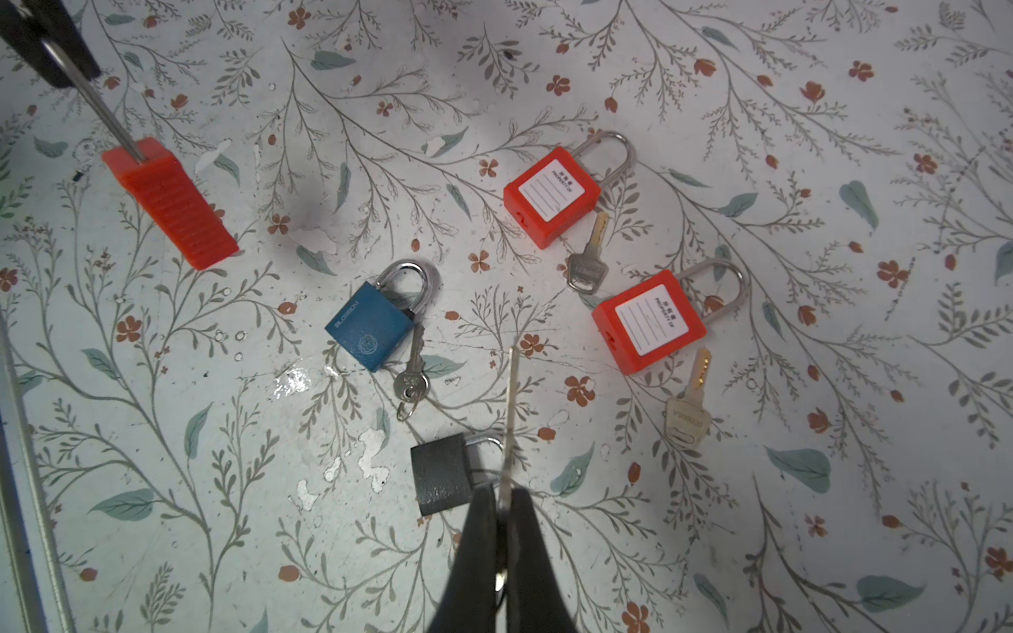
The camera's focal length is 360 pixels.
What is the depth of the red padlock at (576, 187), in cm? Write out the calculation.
Real size ~ 4.1 cm
Edges: (549, 153), (593, 207)
Size in pixels = sqrt((593 - 549)**2 + (207 - 153)**2) = 70 px
Depth = focal length * real size / size in pixels = 360 * 4.1 / 70 = 21.1 cm
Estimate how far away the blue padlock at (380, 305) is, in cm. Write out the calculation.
Real size ~ 3.7 cm
Edges: (360, 287), (409, 330)
Size in pixels = sqrt((409 - 360)**2 + (330 - 287)**2) = 65 px
Depth = focal length * real size / size in pixels = 360 * 3.7 / 65 = 20.5 cm
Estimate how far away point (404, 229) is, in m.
0.227
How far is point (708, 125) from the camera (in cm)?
24.1
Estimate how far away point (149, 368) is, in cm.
20.9
